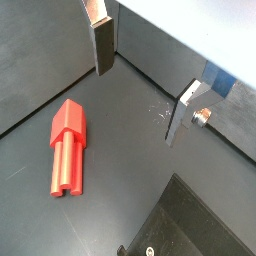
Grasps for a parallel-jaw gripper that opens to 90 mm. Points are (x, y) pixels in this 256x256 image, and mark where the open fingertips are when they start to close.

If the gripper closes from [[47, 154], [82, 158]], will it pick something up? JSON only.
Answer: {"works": true}

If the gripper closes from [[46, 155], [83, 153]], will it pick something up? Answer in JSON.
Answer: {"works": true}

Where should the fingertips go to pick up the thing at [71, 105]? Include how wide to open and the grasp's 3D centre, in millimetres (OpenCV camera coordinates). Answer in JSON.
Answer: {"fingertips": [[38, 154], [91, 153]], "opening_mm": 81, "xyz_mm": [-91, 28, 237]}

